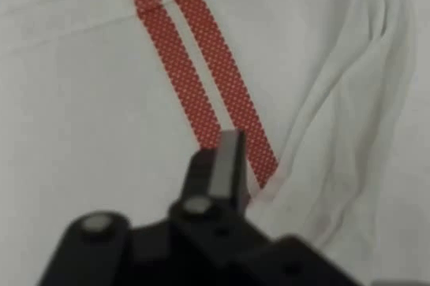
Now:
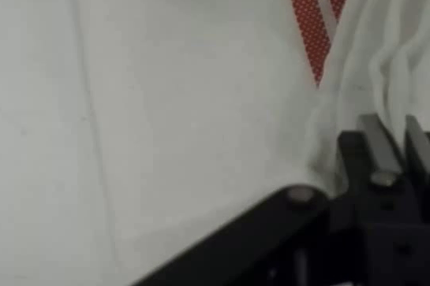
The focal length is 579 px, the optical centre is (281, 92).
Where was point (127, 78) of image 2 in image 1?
[3, 242]
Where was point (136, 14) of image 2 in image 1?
[15, 179]
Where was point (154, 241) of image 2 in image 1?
out of view
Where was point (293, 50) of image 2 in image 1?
hidden
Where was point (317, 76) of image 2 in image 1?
hidden
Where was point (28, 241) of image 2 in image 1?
out of view
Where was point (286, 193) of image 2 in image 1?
on the gripper
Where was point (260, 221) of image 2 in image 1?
on the gripper
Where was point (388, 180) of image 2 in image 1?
on the gripper
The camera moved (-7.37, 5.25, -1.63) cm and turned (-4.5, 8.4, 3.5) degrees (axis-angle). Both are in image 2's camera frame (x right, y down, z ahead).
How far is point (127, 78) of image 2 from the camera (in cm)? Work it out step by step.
In image 1: (3, 242)
Lens distortion: small
Without the rotation = (3, 242) rotated by (4.5, -8.4, -3.5) degrees = (-94, 225)
Parallax in x = -94 − 127 = -221 px
Pixels from centre = -94 − 281 = -375 px
Depth = (focal length × move right − pixels from centre × move ahead) ÷ parallax = (579 × (-7.37) − (-375) × (-1.63)) ÷ (-221) = (-4267.23 − 611.25) ÷ (-221) = -4878.48 ÷ (-221) = 22.1 cm
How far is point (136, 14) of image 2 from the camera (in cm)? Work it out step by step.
In image 1: (15, 179)
Lens distortion: small
Without the rotation = (15, 179) rotated by (4.5, -8.4, -3.5) degrees = (-87, 158)
Parallax in x = -87 − 136 = -223 px
Pixels from centre = -87 − 281 = -368 px
Depth = (focal length × move right − pixels from centre × move ahead) ÷ parallax = (579 × (-7.37) − (-368) × (-1.63)) ÷ (-223) = (-4267.23 − 599.84) ÷ (-223) = -4867.07 ÷ (-223) = 21.8 cm
